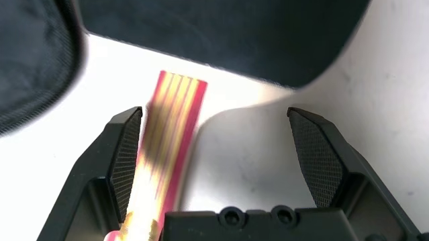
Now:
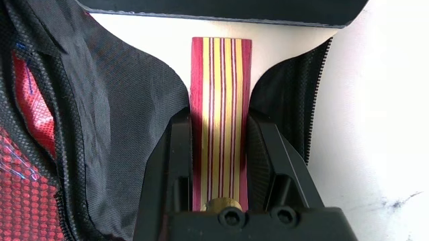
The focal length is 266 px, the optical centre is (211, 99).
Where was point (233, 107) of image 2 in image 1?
moved
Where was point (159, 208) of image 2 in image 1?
on the gripper
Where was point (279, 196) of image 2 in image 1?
on the gripper
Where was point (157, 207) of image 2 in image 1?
on the gripper
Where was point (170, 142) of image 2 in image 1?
on the gripper
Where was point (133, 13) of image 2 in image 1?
moved
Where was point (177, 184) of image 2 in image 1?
on the gripper
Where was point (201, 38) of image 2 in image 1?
moved
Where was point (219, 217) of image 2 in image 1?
on the gripper
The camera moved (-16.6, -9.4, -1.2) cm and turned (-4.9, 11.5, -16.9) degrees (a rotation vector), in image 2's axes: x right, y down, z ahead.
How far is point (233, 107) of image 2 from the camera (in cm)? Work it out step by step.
In image 1: it moved, so can't triangulate
Depth by eye: about 11.2 cm
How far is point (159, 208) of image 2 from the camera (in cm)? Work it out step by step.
In image 1: it moves with the camera, so can't triangulate
Depth by eye: about 7.2 cm
